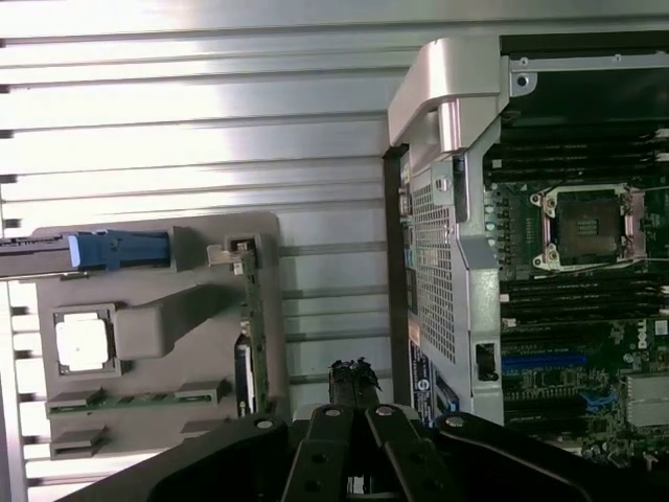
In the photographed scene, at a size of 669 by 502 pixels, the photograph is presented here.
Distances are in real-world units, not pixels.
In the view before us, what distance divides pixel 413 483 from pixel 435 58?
0.20 metres

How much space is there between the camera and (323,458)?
0.278 ft

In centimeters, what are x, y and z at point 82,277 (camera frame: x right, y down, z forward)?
(-22.3, 1.9, 36.1)

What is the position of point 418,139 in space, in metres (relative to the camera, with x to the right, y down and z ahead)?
(0.061, -0.084, 0.296)

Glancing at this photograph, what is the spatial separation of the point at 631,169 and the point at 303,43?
1.030ft

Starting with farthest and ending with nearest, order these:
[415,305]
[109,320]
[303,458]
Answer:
[109,320]
[415,305]
[303,458]

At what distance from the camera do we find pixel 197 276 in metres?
0.37

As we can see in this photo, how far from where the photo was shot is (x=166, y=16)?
366 mm

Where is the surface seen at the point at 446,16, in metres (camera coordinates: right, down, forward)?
(0.102, -0.217, 0.369)

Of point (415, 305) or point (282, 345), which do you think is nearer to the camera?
point (415, 305)

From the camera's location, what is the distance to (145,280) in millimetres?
366

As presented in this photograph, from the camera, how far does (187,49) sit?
0.37 meters

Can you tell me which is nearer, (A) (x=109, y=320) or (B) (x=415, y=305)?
(B) (x=415, y=305)

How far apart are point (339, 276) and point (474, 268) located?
0.589ft

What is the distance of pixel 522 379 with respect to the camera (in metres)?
0.37

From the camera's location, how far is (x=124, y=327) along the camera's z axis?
22.9 centimetres

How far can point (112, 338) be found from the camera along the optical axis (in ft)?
1.18

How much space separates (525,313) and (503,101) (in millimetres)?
216

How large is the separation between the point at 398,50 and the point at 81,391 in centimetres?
41.8

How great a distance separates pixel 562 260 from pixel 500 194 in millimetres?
83

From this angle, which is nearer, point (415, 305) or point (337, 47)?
point (415, 305)

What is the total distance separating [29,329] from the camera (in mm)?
372

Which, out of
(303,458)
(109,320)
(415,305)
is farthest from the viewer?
(109,320)
